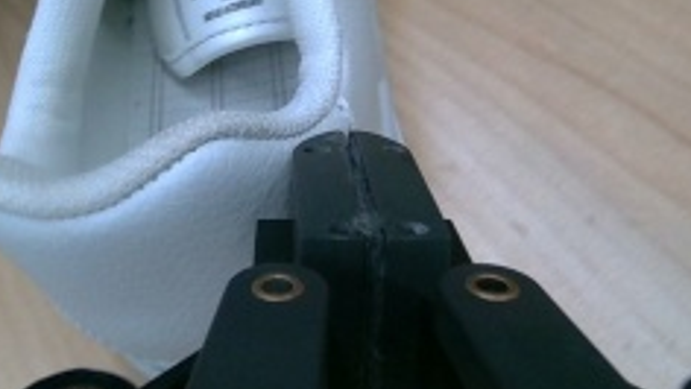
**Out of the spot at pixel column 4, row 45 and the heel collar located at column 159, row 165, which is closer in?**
heel collar located at column 159, row 165

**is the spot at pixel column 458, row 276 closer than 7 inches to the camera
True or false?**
true

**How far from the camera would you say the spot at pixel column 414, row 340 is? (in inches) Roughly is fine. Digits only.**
3

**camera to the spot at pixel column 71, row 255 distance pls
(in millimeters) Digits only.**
106

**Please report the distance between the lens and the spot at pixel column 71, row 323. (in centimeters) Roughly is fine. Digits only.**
19

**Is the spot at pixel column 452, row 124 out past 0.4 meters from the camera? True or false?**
false

